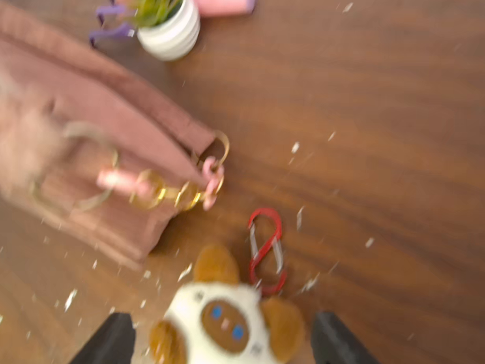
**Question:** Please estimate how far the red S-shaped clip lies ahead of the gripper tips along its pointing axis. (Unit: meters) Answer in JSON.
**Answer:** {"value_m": 0.086}

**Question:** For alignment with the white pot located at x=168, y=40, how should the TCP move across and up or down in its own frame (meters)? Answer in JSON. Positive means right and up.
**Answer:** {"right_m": -0.047, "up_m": 0.076}

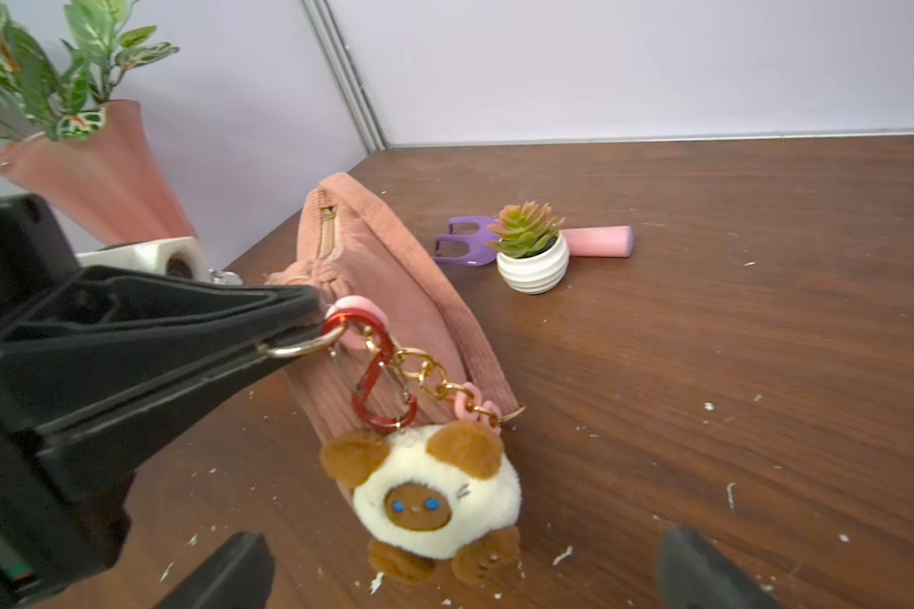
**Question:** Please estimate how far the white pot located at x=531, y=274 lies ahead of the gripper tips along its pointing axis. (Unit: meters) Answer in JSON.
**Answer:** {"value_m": 0.268}

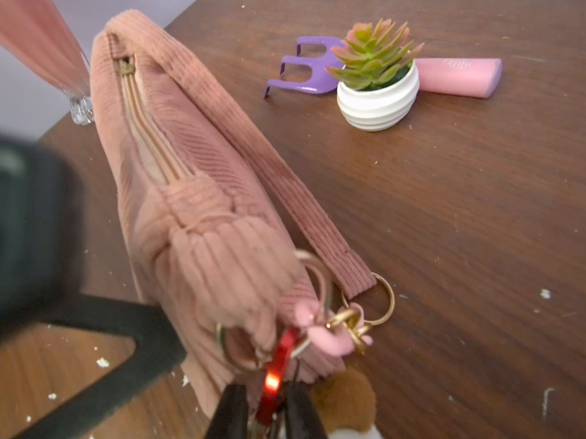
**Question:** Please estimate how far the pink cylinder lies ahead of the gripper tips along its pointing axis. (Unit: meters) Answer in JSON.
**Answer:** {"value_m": 0.196}

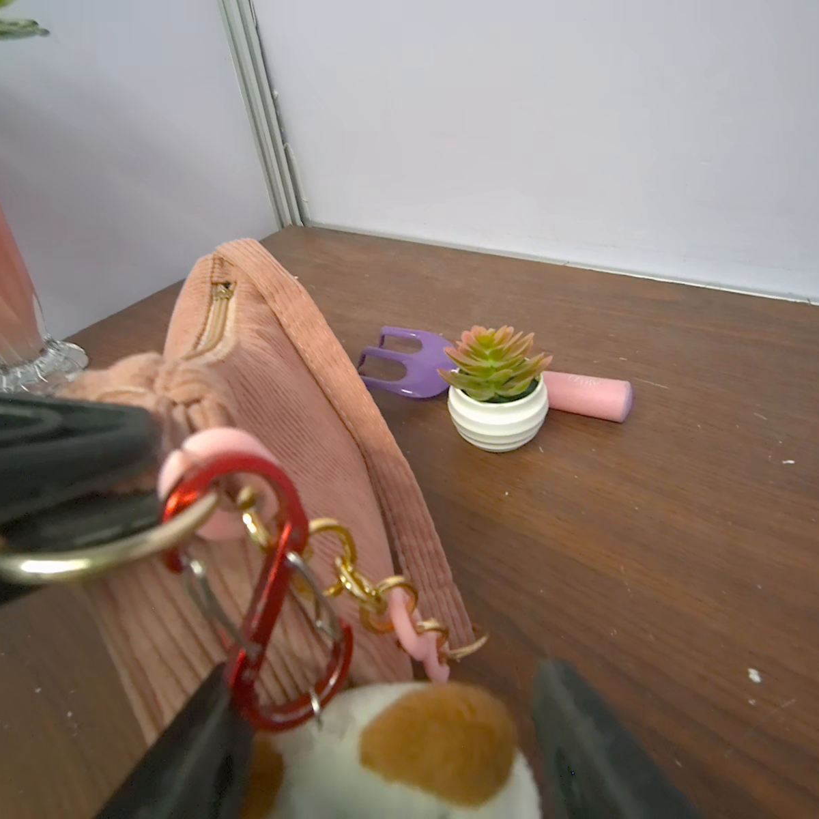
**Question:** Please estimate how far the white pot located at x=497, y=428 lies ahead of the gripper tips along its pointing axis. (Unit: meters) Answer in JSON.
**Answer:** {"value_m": 0.192}

